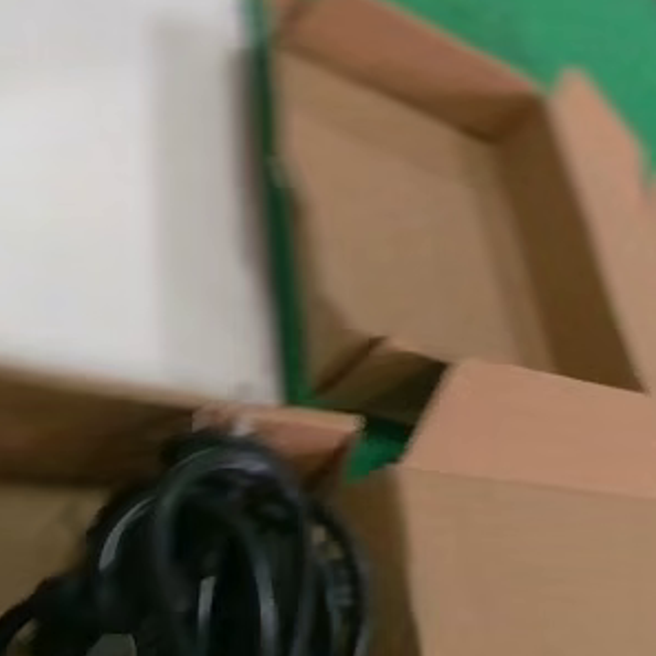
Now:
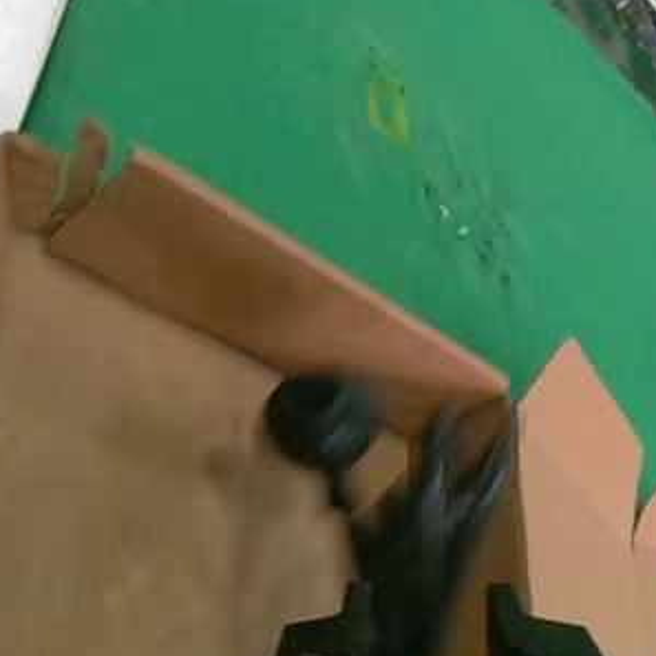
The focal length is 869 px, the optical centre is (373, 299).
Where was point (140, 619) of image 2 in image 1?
[386, 207]
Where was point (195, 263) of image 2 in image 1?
[365, 39]
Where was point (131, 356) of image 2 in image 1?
[342, 96]
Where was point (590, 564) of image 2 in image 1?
[617, 195]
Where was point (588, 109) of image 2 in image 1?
out of view
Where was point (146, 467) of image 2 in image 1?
[366, 145]
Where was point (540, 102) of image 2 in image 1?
out of view
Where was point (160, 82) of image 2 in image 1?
out of view
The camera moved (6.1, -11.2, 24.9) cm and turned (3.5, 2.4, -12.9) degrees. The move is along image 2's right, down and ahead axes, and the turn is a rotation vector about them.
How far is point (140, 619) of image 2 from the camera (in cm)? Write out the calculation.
Same point in image 1: (386, 207)
Lens distortion: small
Without the rotation = (386, 207) rotated by (-3.5, -2.4, 12.9) degrees = (364, 261)
Shift in y = 261 - 619 = -358 px
Pixels from centre = 261 - 299 = -38 px
Depth = (focal length * move down - pixels from centre * move ahead) / shift = (869 * (-11.2) - (-38) * 24.9) / (-358) = (-9732.8 - (-946.2)) / (-358) = -8786.6 / (-358) = 24.5 cm
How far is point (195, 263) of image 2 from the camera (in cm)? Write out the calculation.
Same point in image 1: (365, 39)
Lens distortion: small
Without the rotation = (365, 39) rotated by (-3.5, -2.4, 12.9) degrees = (381, 96)
Shift in x = 381 - 195 = 186 px
Pixels from centre = 381 - 373 = 8 px
Depth = (focal length * move right - pixels from centre * move ahead) / shift = (869 * 6.1 - 8 * 24.9) / 186 = (5300.9 - 199.2) / 186 = 5101.7 / 186 = 27.4 cm
